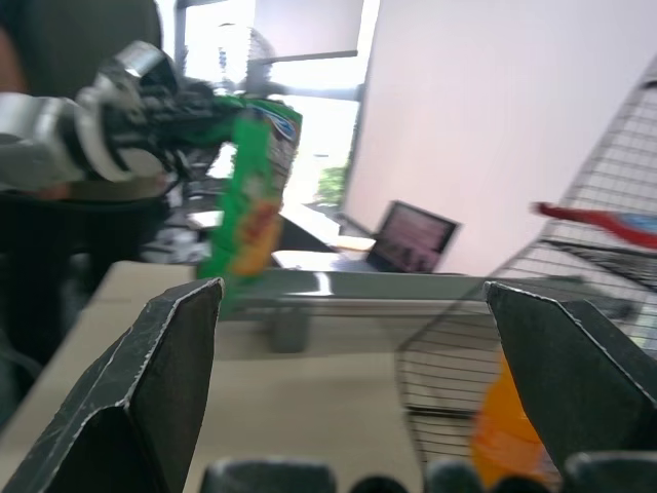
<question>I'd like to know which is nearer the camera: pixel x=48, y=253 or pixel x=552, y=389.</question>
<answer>pixel x=552, y=389</answer>
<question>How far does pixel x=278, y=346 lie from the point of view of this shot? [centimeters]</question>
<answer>46.8 cm</answer>
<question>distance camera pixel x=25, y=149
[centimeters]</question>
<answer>31.9 cm</answer>
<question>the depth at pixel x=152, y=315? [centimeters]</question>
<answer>7.1 cm</answer>
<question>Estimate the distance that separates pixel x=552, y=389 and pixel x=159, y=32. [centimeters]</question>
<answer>110.6 cm</answer>
